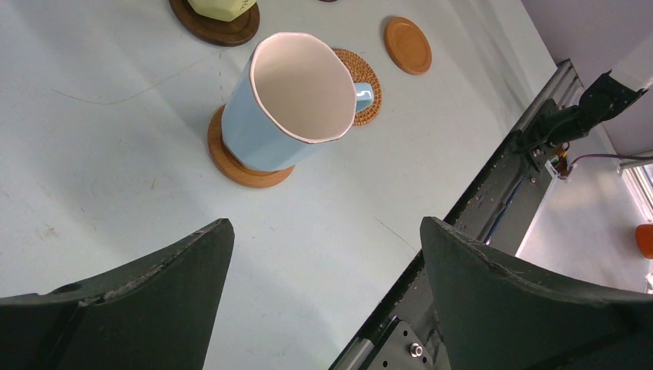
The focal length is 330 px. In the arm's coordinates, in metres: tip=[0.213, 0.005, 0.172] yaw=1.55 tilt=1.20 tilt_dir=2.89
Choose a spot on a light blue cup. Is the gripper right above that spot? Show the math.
Light blue cup: at (296, 102)
Spot straight below the gripper: (231, 251)
Offset right in the image ≈ 0.024 m
Offset up in the image ≈ 0.115 m
Image right, in the arm's axes = (cos(yaw), sin(yaw)) = (cos(1.55), sin(1.55)) = (0.021, 1.000)
Image up, in the arm's axes = (-sin(yaw), cos(yaw)) = (-1.000, 0.021)
Move = offset right · image right + offset up · image up = 0.024 · (0.021, 1.000) + 0.115 · (-1.000, 0.021) = (-0.114, 0.026) m
Goal = tip + move = (0.213, 0.005) + (-0.114, 0.026) = (0.099, 0.031) m
Length of the move = √((-0.114)² + 0.026²) = 0.117 m
Lined up (within 0.02 m)? 0.117 ≥ 0.02, so no
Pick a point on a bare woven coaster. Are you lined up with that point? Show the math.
Bare woven coaster: at (363, 75)
Spot straight below the gripper: (231, 251)
Offset right in the image ≈ 0.149 m
Offset up in the image ≈ 0.224 m
Image right, in the arm's axes = (cos(yaw), sin(yaw)) = (cos(1.55), sin(1.55)) = (0.021, 1.000)
Image up, in the arm's axes = (-sin(yaw), cos(yaw)) = (-1.000, 0.021)
Move = offset right · image right + offset up · image up = 0.149 · (0.021, 1.000) + 0.224 · (-1.000, 0.021) = (-0.221, 0.154) m
Goal = tip + move = (0.213, 0.005) + (-0.221, 0.154) = (-0.008, 0.159) m
Length of the move = √((-0.221)² + 0.154²) = 0.269 m
Lined up (within 0.02 m)? 0.269 ≥ 0.02, so no
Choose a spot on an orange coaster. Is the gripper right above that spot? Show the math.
Orange coaster: at (406, 42)
Spot straight below the gripper: (231, 251)
Offset right in the image ≈ 0.231 m
Offset up in the image ≈ 0.306 m
Image right, in the arm's axes = (cos(yaw), sin(yaw)) = (cos(1.55), sin(1.55)) = (0.021, 1.000)
Image up, in the arm's axes = (-sin(yaw), cos(yaw)) = (-1.000, 0.021)
Move = offset right · image right + offset up · image up = 0.231 · (0.021, 1.000) + 0.306 · (-1.000, 0.021) = (-0.301, 0.237) m
Goal = tip + move = (0.213, 0.005) + (-0.301, 0.237) = (-0.088, 0.242) m
Length of the move = √((-0.301)² + 0.237²) = 0.383 m
Lined up (within 0.02 m)? 0.383 ≥ 0.02, so no
